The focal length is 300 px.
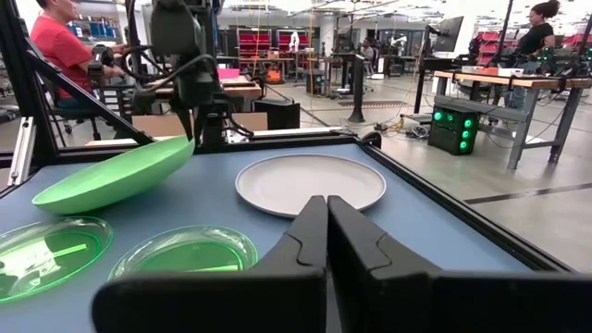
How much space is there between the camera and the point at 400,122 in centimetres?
445.6

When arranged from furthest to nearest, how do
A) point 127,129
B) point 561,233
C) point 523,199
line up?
point 523,199, point 561,233, point 127,129

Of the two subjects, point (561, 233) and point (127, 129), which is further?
point (561, 233)

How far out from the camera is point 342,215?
0.289 ft

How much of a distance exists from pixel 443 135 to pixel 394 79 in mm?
1977

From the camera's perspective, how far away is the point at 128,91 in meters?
2.049

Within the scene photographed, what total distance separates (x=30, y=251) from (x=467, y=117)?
3805 millimetres

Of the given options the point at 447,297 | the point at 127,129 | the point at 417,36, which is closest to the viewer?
the point at 447,297

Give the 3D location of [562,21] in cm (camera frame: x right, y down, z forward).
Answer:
(329.3, -178.3, 368.2)

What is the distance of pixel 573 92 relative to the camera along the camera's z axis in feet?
10.167

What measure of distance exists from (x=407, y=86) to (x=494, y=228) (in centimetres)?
515.0

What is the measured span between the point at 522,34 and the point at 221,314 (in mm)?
5123

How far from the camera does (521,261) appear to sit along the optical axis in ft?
1.159

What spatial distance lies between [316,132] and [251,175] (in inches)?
14.25

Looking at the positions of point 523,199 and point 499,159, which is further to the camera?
point 499,159

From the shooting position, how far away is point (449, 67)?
11.519 ft

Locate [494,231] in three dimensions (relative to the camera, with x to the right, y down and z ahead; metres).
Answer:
(0.265, 0.086, 0.397)

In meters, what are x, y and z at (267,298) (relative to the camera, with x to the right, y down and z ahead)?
(-0.003, 0.016, 0.036)

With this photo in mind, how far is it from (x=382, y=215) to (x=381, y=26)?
17.079 feet

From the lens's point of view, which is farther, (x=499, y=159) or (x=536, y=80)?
(x=499, y=159)

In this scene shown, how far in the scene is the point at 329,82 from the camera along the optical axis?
5.029 m

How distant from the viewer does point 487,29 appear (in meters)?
4.207

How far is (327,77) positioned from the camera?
16.271 ft
